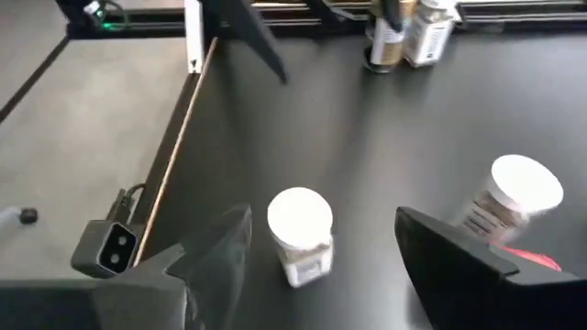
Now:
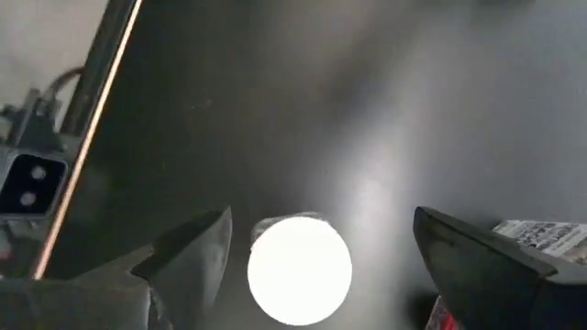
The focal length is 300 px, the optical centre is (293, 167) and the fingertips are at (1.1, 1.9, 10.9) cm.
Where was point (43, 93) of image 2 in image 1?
[125, 194]
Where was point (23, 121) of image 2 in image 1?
[116, 207]
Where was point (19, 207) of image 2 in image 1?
[110, 264]
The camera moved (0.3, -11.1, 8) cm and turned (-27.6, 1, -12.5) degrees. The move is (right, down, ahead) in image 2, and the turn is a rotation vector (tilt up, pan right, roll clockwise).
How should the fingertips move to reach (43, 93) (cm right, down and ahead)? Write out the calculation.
In image 1: (125, 194)
Lens distortion: small
Without the rotation = (125, 194) rotated by (27.6, -1, 12.5) degrees = (114, -1)
Disparity in y = -1 − 93 = -94 px
Pixels from centre = -1 − 167 = -168 px
Depth = (focal length × move down − pixels from centre × move ahead) / disparity = (300 × (-11.1) − (-168) × 8) / (-94) = (-3330 − (-1344)) / (-94) = -1986 / (-94) = 21.1 cm
Right of the camera ≈ -17.8 cm
Down from the camera ≈ -5.3 cm
From the fingertips = (right, down, depth) − fingertips = (-17.8, -5.3, 21.1) − (1.1, 1.9, 10.9) = (-18.9, -7.2, 10.2) cm
Would the fingertips close on that exact spot? no
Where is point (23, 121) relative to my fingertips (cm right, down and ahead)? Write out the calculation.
In image 1: (116, 207)
Lens distortion: small
Without the rotation = (116, 207) rotated by (27.6, -1, 12.5) degrees = (105, 13)
Disparity in y = 13 − 121 = -108 px
Pixels from centre = 13 − 167 = -154 px
Depth = (focal length × move down − pixels from centre × move ahead) / disparity = (300 × (-11.1) − (-154) × 8) / (-108) = (-3330 − (-1232)) / (-108) = -2098 / (-108) = 19.4 cm
Right of the camera ≈ -17.7 cm
Down from the camera ≈ -3.0 cm
From the fingertips = (right, down, depth) − fingertips = (-17.7, -3.0, 19.4) − (1.1, 1.9, 10.9) = (-18.8, -4.9, 8.5) cm
Would the fingertips close on that exact spot? no
